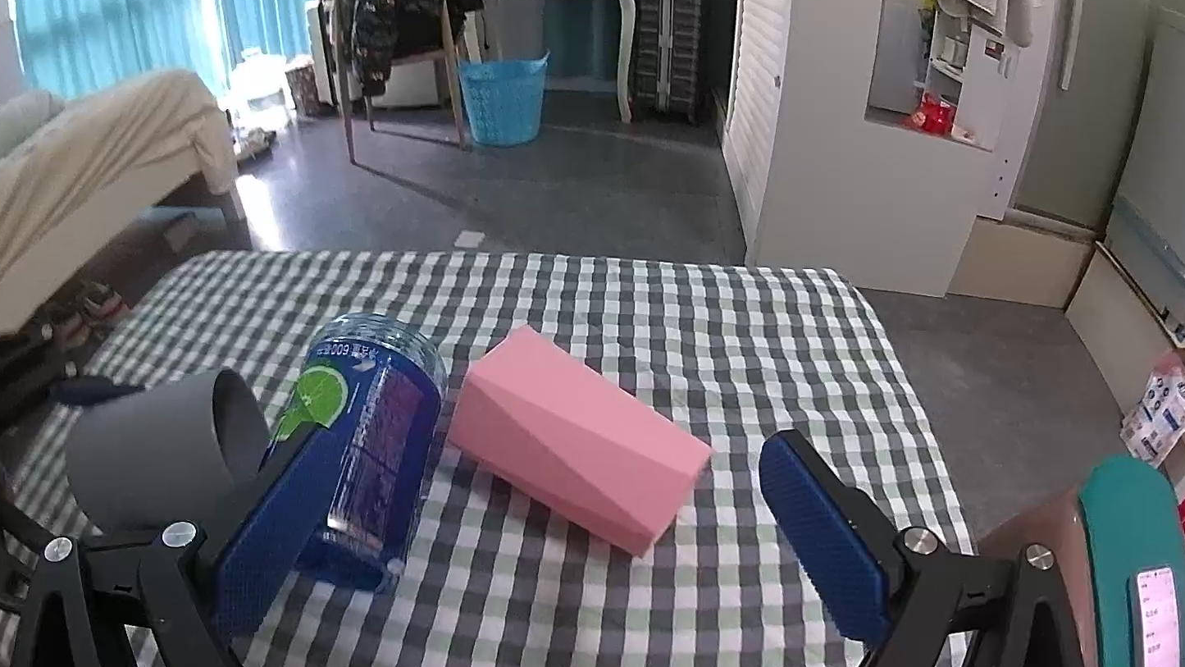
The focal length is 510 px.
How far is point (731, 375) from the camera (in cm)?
27.5
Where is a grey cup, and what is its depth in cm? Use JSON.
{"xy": [148, 459], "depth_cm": 15.6}
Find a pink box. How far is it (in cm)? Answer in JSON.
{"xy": [535, 414], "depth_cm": 18.8}
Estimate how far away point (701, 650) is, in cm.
15.3
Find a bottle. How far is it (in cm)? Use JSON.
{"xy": [371, 381], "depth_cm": 19.1}
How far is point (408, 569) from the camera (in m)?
0.185
